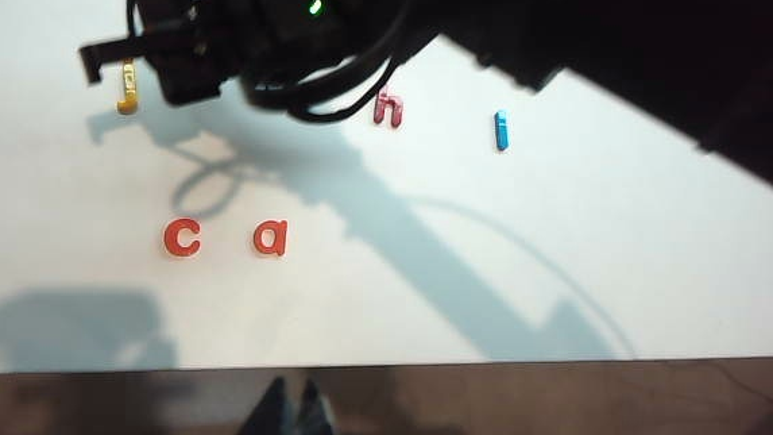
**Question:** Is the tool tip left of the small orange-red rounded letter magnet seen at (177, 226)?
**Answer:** No

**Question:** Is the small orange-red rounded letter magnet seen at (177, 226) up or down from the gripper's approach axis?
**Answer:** down

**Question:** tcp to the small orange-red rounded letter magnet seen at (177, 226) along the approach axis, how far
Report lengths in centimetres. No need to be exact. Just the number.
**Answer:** 26

